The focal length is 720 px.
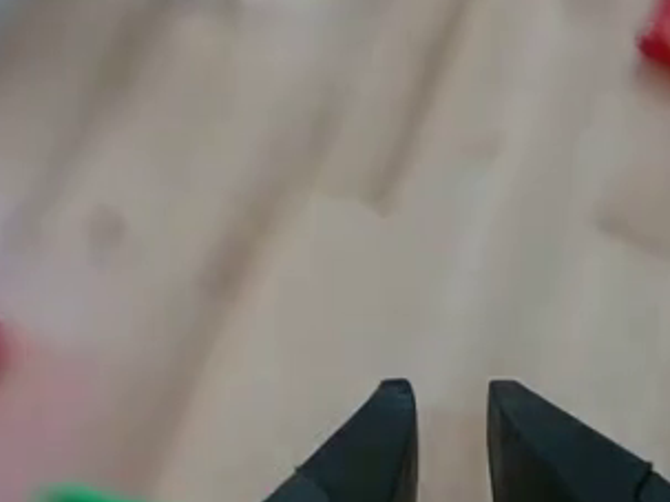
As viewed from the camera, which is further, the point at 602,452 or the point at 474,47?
the point at 474,47

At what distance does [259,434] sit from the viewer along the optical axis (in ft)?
0.923

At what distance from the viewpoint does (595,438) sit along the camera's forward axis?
0.081 meters

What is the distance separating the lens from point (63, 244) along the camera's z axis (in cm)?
34.1

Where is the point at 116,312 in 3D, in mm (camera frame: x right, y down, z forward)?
(-95, 27, 319)

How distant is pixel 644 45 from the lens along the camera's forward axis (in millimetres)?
331

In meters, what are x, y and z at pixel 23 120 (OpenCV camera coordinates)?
(-0.160, -0.067, 0.383)

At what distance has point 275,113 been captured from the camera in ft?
1.174

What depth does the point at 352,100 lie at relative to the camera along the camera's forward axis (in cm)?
35.4

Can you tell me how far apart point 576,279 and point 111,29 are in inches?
11.08

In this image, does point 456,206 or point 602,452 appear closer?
point 602,452

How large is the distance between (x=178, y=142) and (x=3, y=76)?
117 mm

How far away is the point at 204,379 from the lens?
0.297m

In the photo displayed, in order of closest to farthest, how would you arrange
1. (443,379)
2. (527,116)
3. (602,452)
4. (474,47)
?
1. (602,452)
2. (443,379)
3. (527,116)
4. (474,47)

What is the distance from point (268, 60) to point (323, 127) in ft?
0.178

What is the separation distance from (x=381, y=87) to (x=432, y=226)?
84 millimetres

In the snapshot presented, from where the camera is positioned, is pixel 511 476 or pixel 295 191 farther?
pixel 295 191

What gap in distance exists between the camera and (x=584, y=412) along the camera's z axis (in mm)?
263

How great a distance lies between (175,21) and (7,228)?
0.467 feet

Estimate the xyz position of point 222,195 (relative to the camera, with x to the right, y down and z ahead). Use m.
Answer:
(-0.052, -0.025, 0.339)

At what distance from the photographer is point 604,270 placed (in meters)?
0.290

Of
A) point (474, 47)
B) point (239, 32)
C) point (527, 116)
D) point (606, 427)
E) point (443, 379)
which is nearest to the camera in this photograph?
point (606, 427)
